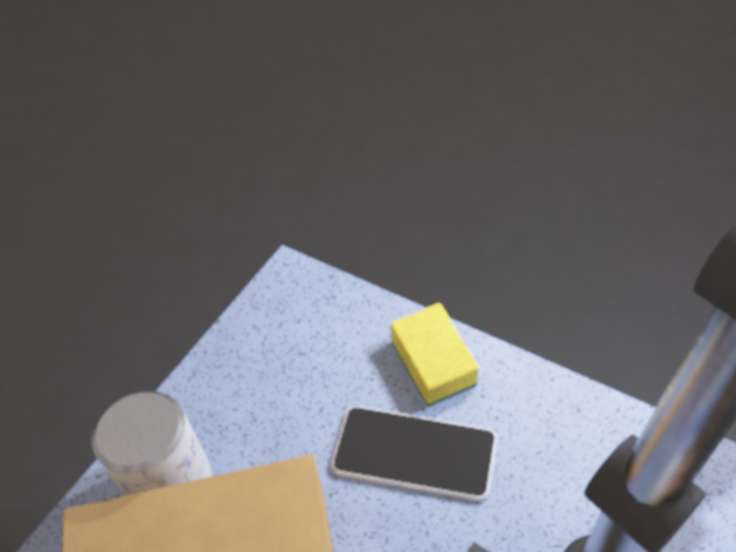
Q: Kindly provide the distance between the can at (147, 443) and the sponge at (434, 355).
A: 277mm
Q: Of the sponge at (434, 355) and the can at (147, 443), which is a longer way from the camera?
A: the sponge
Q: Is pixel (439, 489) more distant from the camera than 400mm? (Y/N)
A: Y
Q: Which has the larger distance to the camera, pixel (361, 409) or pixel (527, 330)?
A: pixel (527, 330)
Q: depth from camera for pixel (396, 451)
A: 746mm
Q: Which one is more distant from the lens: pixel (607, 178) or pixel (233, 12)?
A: pixel (233, 12)
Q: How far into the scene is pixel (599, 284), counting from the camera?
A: 1660mm
